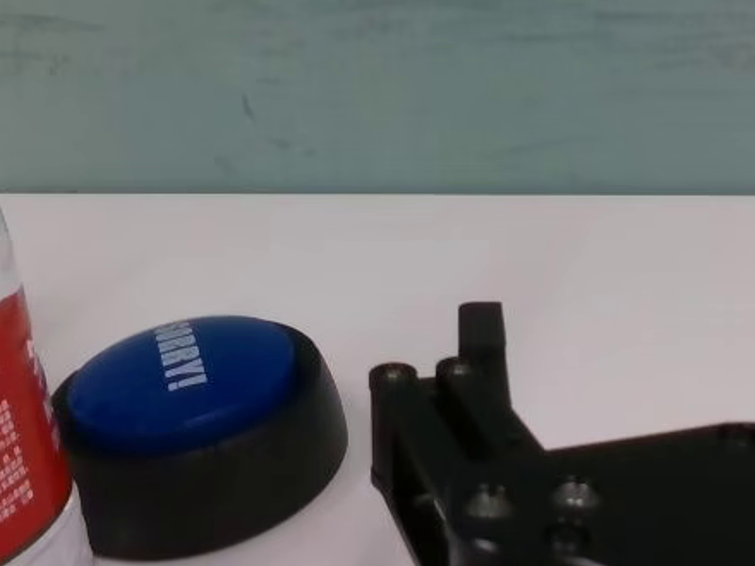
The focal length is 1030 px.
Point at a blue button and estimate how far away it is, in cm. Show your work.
Position in the image: (184, 385)
Edges: (71, 414), (294, 358)
Apparent size = √((294 − 71)² + (414 − 358)²) = 230 px
Physical size ≈ 6.2 cm
Distance from the camera = focal length × physical size / apparent size = 1030 × 6.2 / 230 = 27.8 cm
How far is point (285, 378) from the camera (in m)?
0.295
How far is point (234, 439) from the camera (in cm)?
27.6
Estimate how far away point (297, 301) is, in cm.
42.2
